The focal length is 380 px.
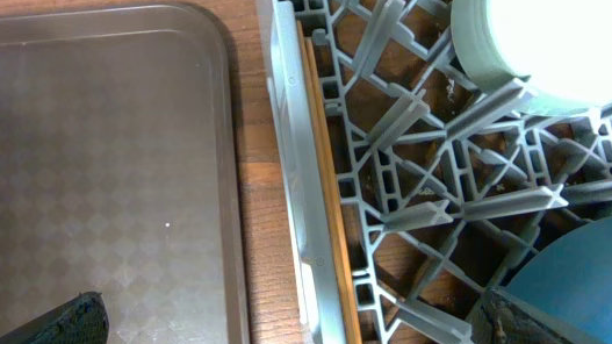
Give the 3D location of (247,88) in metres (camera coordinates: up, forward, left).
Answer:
(0.060, 0.272, 0.042)

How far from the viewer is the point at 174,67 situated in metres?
0.270

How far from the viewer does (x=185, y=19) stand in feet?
0.887

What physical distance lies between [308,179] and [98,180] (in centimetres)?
17.1

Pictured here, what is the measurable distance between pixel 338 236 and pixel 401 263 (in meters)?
0.104

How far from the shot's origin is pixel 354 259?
0.793 feet

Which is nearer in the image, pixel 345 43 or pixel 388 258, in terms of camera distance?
pixel 388 258

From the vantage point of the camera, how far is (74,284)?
0.237 metres

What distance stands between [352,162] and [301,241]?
8.0cm

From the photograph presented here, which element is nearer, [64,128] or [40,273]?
[40,273]

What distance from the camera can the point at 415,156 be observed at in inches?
10.43

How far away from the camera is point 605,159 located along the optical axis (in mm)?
253

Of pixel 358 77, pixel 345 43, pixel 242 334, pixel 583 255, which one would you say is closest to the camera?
pixel 583 255

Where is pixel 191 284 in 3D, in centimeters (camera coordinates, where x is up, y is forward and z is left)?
(-7.4, 24.1, 7.6)

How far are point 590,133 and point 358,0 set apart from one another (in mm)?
177

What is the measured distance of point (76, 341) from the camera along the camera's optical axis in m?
0.079

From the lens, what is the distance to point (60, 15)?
26.3 centimetres

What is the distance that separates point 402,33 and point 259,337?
22.6 cm

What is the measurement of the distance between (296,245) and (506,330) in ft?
0.454

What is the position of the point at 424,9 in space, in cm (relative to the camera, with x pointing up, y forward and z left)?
(11.8, 28.2, -8.6)

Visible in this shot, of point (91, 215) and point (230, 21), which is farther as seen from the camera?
point (230, 21)

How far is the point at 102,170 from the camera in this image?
253 mm

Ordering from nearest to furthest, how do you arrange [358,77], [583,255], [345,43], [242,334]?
[583,255] → [242,334] → [358,77] → [345,43]
